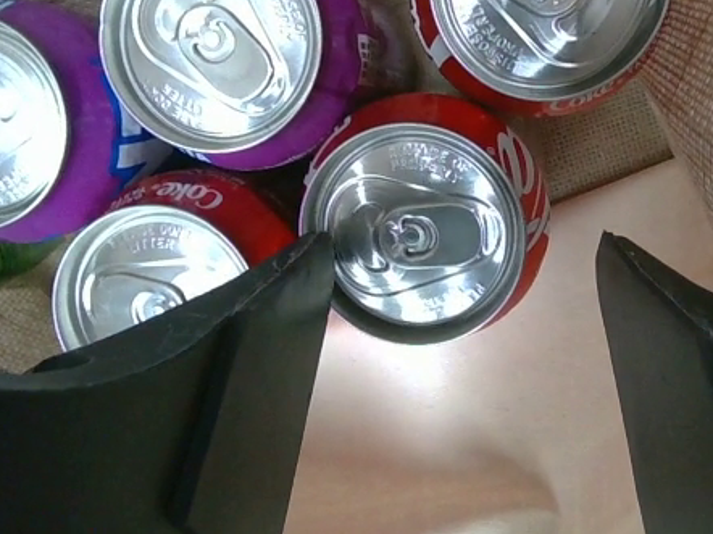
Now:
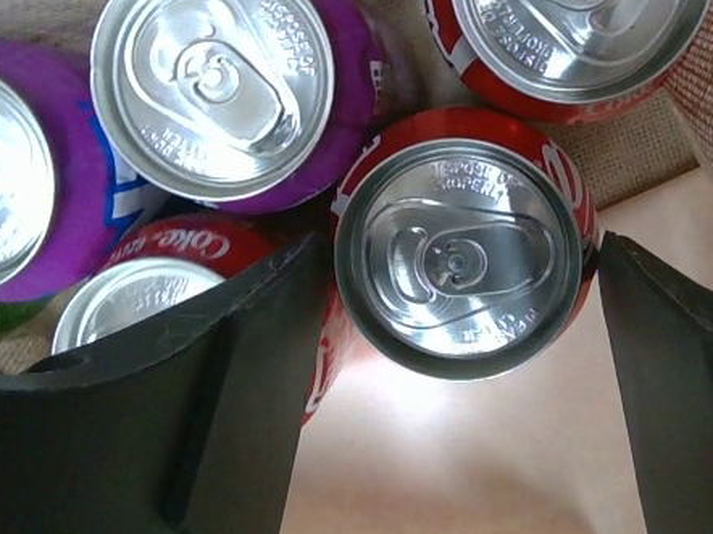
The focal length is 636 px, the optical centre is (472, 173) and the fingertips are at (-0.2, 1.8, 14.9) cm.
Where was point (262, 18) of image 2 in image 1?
out of view
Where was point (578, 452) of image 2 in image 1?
[542, 419]
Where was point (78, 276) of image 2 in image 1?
[81, 221]
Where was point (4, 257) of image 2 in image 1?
[15, 198]
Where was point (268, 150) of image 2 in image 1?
[258, 110]
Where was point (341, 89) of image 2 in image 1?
[328, 58]
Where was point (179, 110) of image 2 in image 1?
[179, 68]
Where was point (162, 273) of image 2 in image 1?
[158, 220]
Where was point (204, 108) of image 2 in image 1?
[201, 67]
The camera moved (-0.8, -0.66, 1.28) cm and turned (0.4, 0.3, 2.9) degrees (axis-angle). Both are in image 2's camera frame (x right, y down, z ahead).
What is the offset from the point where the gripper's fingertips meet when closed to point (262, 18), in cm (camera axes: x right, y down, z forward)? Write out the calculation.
In image 1: out of view, so can't triangulate
Depth by eye ≈ 13.2 cm
Right of the camera = (x - centre x) × depth / focal length = (262 - 472) × 13.2 / 636 = -4.4 cm
Down from the camera = (y - centre y) × depth / focal length = (18 - 173) × 13.2 / 636 = -3.2 cm
Offset = (right, down, depth) - fingertips = (-4.4, -3.2, 13.2) - (-0.2, 1.8, 14.9) = (-4.2, -5.0, -1.7) cm
Between the fingers? no
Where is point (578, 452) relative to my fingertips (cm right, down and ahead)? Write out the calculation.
In image 1: (542, 419)
Lens distortion: small
Corrected for the turn = (542, 419) rotated by (-0.4, -0.3, -2.9) degrees = (551, 420)
Parallax in y = 420 - 452 = -32 px
Pixels from centre = 420 - 173 = 247 px
Depth = (focal length × move down - pixels from centre × move ahead) / parallax = (636 × (-0.66) - 247 × 1.28) / (-32) = (-419.76 - 316.16) / (-32) = -735.92 / (-32) = 23.0 cm
Right of the camera = (x - centre x) × depth / focal length = (578 - 472) × 23.0 / 636 = 3.8 cm
Down from the camera = (y - centre y) × depth / focal length = (452 - 173) × 23.0 / 636 = 10.1 cm
Offset = (right, down, depth) - fingertips = (3.8, 10.1, 23.0) - (-0.2, 1.8, 14.9) = (4.0, 8.3, 8.1) cm
Between the fingers? no
